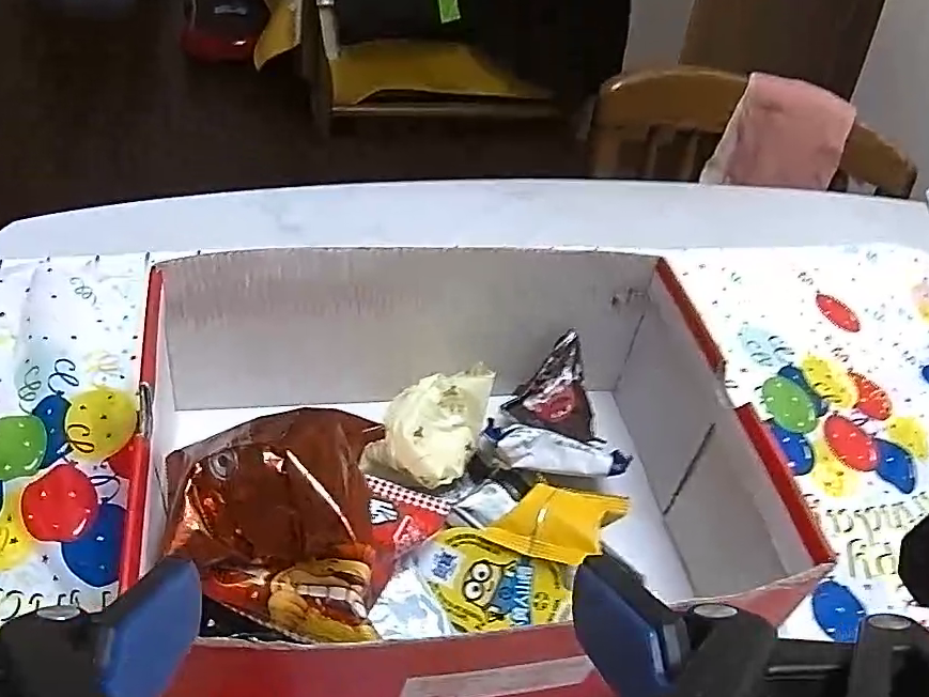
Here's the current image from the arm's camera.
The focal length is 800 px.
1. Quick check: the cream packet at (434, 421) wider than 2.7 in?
No.
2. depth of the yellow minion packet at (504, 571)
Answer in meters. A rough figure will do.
0.37 m.
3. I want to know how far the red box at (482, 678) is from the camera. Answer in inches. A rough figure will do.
12 in.
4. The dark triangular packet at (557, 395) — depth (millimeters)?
440 mm.
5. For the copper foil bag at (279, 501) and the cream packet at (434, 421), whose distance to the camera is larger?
The cream packet.
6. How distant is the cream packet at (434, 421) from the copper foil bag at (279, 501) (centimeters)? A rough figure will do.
13 cm.
